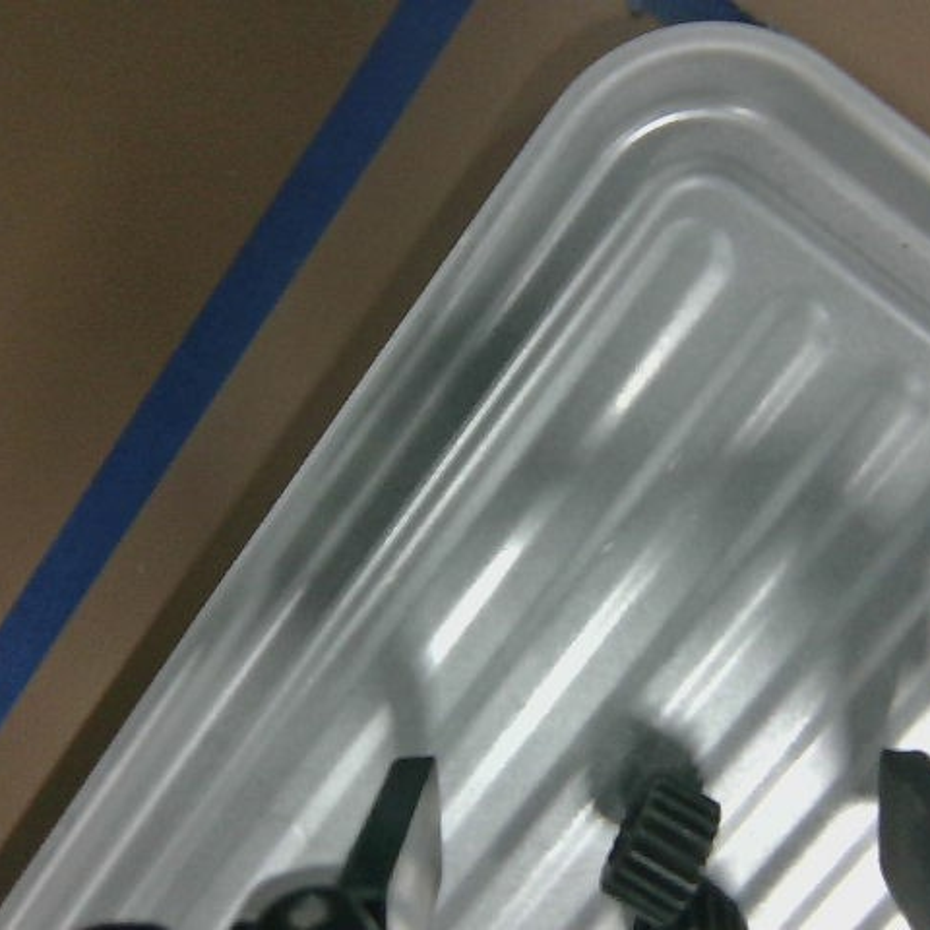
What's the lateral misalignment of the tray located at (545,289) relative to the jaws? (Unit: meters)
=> Left 0.019 m
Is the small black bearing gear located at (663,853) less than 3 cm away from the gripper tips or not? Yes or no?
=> Yes
